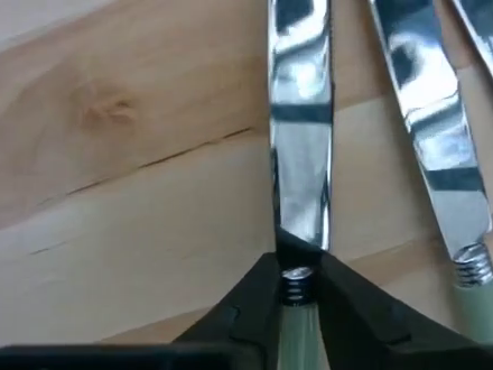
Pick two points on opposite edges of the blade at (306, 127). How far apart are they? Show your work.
True size ≈ 1.5 cm
Edge pixels: (270, 129), (332, 127)
Apparent size = √((332 − 270)² + (129 − 127)²) = 62 px
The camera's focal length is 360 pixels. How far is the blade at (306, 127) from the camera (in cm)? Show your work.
Distance = focal length × true size / apparent size = 360 × 1.5 / 62 = 8.7 cm
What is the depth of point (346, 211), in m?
0.10
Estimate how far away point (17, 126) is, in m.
0.10
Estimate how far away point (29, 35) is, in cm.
8.8
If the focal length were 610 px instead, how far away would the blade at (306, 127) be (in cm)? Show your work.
Distance = focal length × true size / apparent size = 610 × 1.5 / 62 = 14.8 cm
